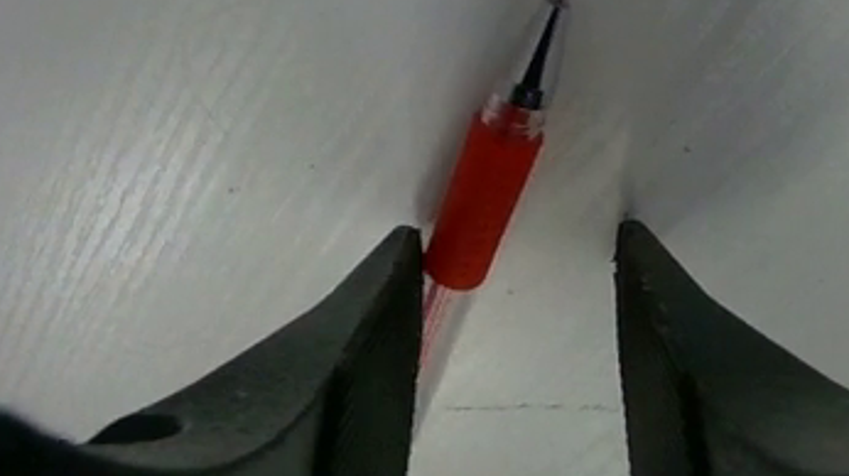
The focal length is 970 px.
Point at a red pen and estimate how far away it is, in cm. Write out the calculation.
Pixel: (501, 143)
Endpoints: (450, 182), (514, 207)
Size in pixels = sqrt((514 - 450)**2 + (207 - 182)**2) = 69 px
Physical size ~ 1.0 cm
Depth = focal length * physical size / size in pixels = 970 * 1.0 / 69 = 14.1 cm
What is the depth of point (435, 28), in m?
0.13
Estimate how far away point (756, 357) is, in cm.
9.3
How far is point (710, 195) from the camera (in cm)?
14.5
